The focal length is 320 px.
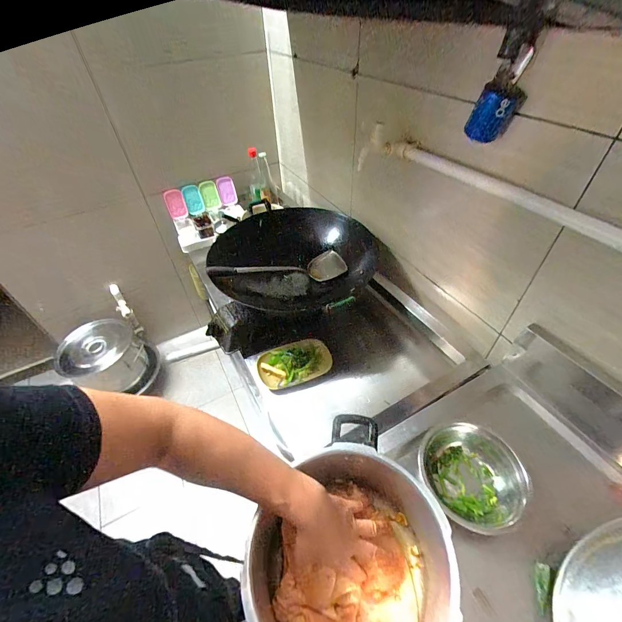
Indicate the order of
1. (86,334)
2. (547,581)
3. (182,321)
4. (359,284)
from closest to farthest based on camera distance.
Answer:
(547,581) < (359,284) < (86,334) < (182,321)

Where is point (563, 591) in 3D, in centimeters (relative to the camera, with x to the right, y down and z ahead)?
(34.0, 37.8, 43.0)

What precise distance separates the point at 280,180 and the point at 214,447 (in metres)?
1.600

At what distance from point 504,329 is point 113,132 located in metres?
1.477

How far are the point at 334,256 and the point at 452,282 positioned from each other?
0.361 meters

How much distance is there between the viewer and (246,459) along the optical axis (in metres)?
0.357

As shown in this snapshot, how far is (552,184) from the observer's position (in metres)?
0.515

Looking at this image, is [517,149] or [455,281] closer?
[517,149]

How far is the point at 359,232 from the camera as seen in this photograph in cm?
104.4

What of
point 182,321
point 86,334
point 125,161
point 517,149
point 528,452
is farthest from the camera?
point 182,321

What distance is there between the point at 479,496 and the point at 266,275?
0.699m

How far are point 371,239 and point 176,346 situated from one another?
154.8cm

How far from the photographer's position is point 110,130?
122.4cm

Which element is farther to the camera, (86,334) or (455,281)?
(86,334)

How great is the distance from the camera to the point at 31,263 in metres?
1.540

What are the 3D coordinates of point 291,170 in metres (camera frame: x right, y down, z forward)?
(-0.097, -0.689, 1.565)

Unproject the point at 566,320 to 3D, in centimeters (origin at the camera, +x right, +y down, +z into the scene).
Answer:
(47.6, 1.8, 59.6)

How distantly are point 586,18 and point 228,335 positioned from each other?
90.4cm

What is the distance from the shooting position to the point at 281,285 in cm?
96.5

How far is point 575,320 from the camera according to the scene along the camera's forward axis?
1.916 ft

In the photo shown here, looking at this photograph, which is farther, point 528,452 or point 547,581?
point 528,452

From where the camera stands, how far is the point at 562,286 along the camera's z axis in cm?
58.0

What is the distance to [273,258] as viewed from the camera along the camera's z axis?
1.201 meters
